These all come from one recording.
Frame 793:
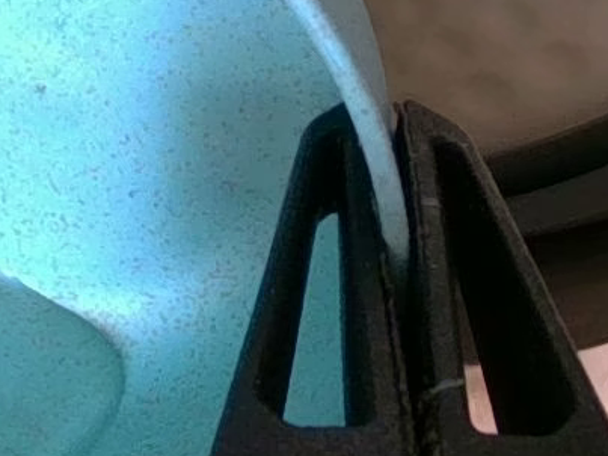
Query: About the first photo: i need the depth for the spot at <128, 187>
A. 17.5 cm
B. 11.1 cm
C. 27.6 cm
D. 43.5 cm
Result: A.
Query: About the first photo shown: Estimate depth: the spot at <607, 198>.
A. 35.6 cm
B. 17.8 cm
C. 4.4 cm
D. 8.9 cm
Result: B.
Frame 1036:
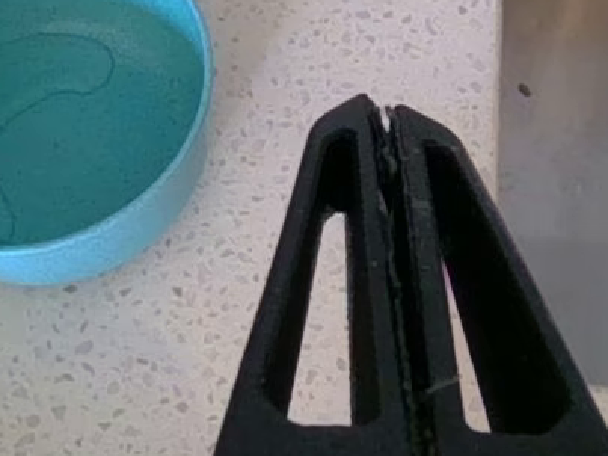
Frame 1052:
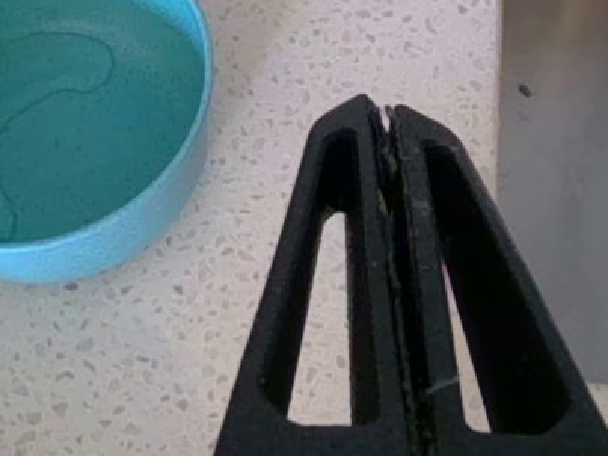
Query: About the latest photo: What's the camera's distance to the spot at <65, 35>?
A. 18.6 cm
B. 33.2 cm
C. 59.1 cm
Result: B.
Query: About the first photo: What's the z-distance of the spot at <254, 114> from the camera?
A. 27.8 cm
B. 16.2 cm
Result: B.
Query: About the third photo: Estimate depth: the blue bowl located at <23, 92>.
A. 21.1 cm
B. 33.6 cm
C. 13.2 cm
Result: B.
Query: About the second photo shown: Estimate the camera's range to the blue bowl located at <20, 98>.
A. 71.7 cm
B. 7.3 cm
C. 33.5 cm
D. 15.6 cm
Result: C.
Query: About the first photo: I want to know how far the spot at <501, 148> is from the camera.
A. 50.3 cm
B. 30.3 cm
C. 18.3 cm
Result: C.
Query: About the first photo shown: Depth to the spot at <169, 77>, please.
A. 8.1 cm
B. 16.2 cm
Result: B.
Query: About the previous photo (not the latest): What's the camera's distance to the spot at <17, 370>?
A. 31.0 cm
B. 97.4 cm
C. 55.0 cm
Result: A.
